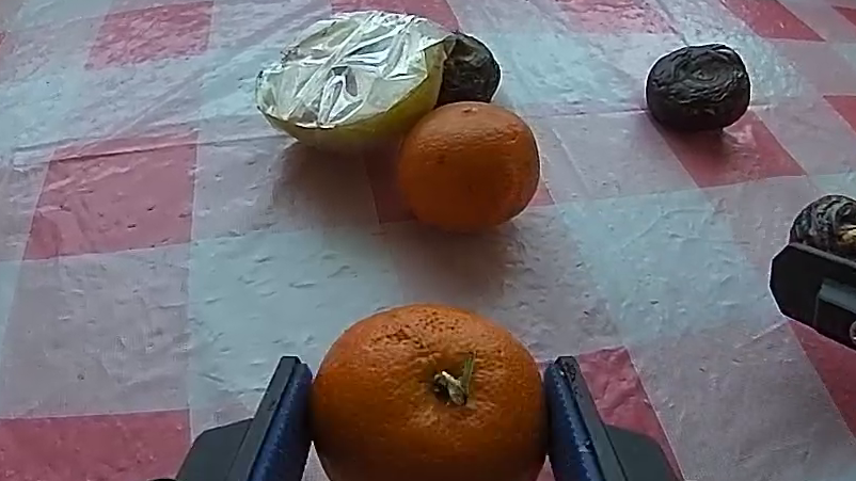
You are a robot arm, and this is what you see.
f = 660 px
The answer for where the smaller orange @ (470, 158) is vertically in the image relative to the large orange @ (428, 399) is up.
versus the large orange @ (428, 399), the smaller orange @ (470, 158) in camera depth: farther
